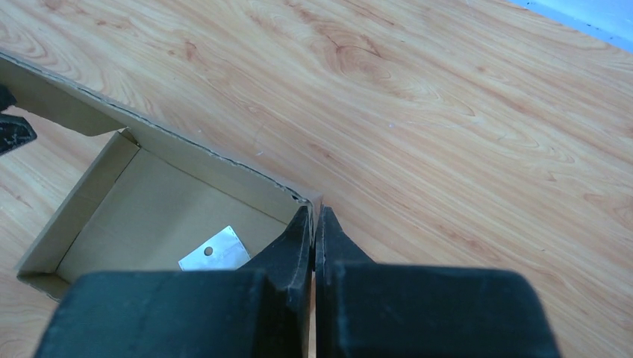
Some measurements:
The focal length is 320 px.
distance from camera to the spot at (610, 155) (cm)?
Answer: 28.5 cm.
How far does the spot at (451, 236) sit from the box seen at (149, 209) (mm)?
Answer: 262 mm.
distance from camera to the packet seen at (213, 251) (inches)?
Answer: 10.5 in.
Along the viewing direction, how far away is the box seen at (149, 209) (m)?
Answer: 0.281 m.
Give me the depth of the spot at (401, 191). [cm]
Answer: 28.2 cm.
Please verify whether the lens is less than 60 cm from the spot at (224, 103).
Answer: Yes.
